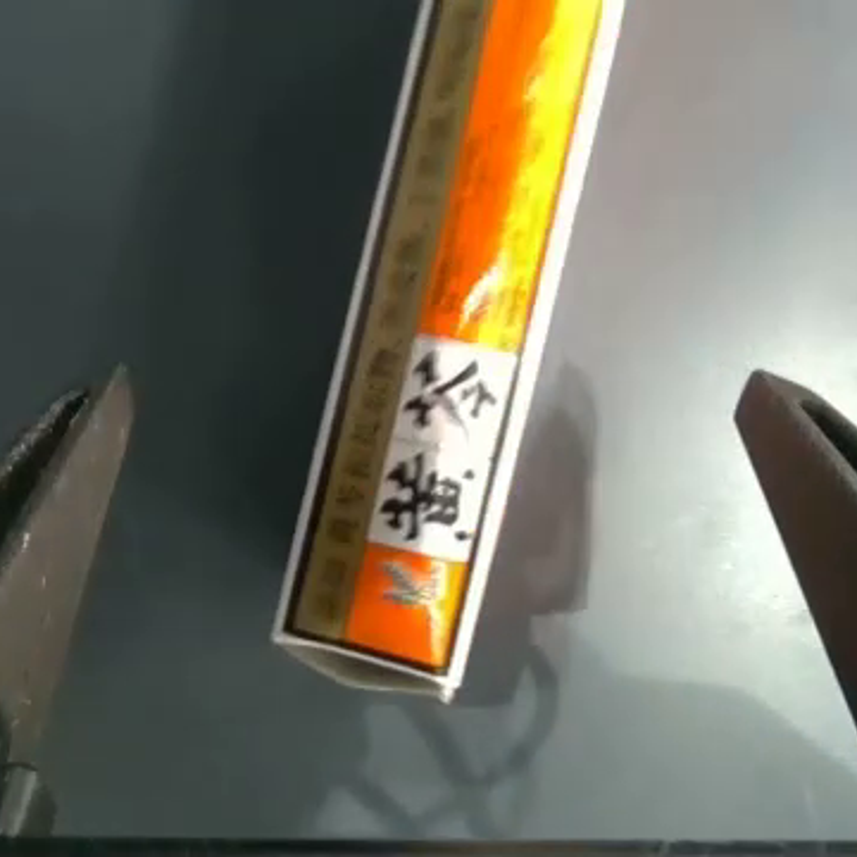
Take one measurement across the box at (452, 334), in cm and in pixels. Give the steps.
Actual size ≈ 3.5 cm
Edge pixels: (350, 310), (542, 356)
Apparent size = √((542 − 350)² + (356 − 310)²) = 197 px
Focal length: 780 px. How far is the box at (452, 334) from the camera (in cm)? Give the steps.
Distance = focal length × actual size / apparent size = 780 × 3.5 / 197 = 13.9 cm
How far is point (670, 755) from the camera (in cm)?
17.1
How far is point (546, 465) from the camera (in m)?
0.175
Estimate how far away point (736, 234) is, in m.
0.170
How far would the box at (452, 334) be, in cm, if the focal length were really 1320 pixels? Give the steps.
Distance = focal length × actual size / apparent size = 1320 × 3.5 / 197 = 23.5 cm
